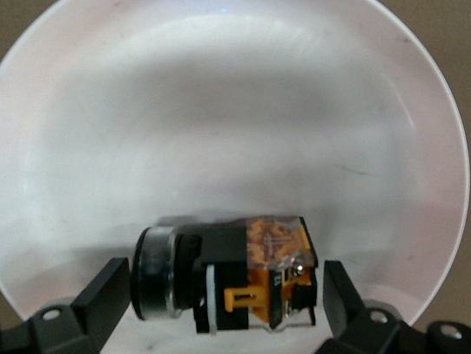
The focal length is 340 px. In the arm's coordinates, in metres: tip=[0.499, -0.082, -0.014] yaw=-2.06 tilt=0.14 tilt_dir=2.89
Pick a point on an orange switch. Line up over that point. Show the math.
Orange switch: pixel (233, 275)
Spot straight below the gripper: (229, 269)
Offset right in the picture ≈ 0.003 m
Offset up in the picture ≈ 0.026 m
Picture right, in the arm's axes = (cos(yaw), sin(yaw)) = (cos(-2.06), sin(-2.06)) = (-0.470, -0.883)
Picture up, in the arm's axes = (-sin(yaw), cos(yaw)) = (0.883, -0.470)
Move = offset right × picture right + offset up × picture up = 0.003 × (-0.470, -0.883) + 0.026 × (0.883, -0.470) = (0.022, -0.015) m
Goal = tip + move = (0.499, -0.082) + (0.022, -0.015) = (0.521, -0.097) m
Distance to move = √(0.022² + (-0.015)²) = 0.027 m
Lined up before moving (within 0.02 m)? 0.027 ≥ 0.02, so no
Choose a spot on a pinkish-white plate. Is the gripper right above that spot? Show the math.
Pinkish-white plate: pixel (225, 65)
Spot straight below the gripper: (229, 269)
Offset right in the picture ≈ 0.001 m
Offset up in the picture ≈ 0.096 m
Picture right, in the arm's axes = (cos(yaw), sin(yaw)) = (cos(-2.06), sin(-2.06)) = (-0.470, -0.883)
Picture up, in the arm's axes = (-sin(yaw), cos(yaw)) = (0.883, -0.470)
Move = offset right × picture right + offset up × picture up = 0.001 × (-0.470, -0.883) + 0.096 × (0.883, -0.470) = (0.084, -0.046) m
Goal = tip + move = (0.499, -0.082) + (0.084, -0.046) = (0.583, -0.128) m
Distance to move = √(0.084² + (-0.046)²) = 0.096 m
Lined up (within 0.02 m)? 0.096 ≥ 0.02, so no
